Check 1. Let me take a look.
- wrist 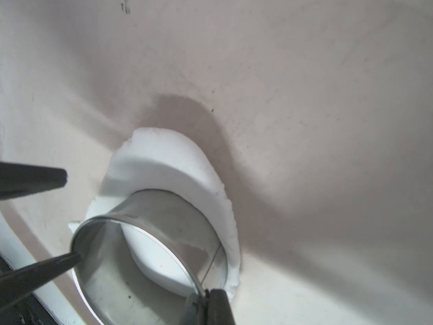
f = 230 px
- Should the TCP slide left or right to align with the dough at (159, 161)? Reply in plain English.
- The dough at (159, 161)? left.
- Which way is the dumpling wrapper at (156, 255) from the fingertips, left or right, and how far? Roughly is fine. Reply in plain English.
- 22 mm left or so.
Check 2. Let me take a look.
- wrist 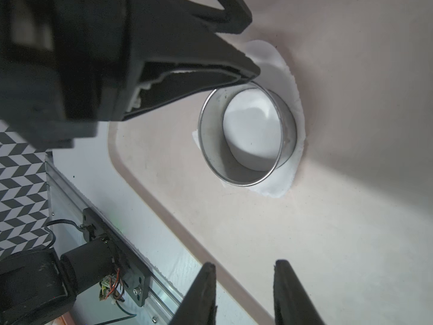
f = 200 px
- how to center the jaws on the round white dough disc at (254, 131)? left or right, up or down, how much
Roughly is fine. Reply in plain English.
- Just 17 mm right and 29 mm up.
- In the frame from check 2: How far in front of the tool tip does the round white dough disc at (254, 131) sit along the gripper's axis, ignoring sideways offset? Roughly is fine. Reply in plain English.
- 89 mm from the fingertips.
